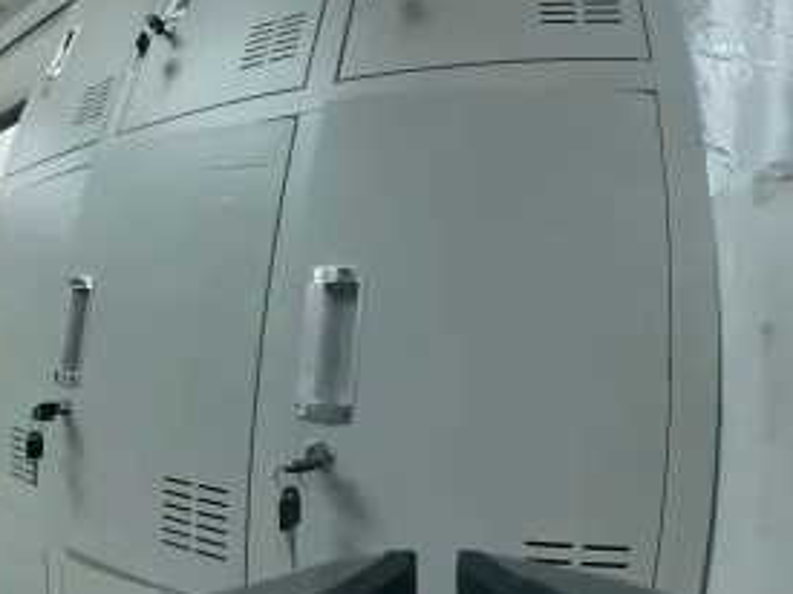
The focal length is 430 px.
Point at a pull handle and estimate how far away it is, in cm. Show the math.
Location: (330, 315)
Endpoints: (322, 422), (334, 267)
Size in pixels = √((334 − 322)² + (422 − 267)²) = 155 px
Real size ≈ 11.4 cm
Depth = focal length × real size / size in pixels = 430 × 11.4 / 155 = 31.6 cm
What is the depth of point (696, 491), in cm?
23.7
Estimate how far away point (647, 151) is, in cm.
27.5
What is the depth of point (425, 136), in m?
0.32
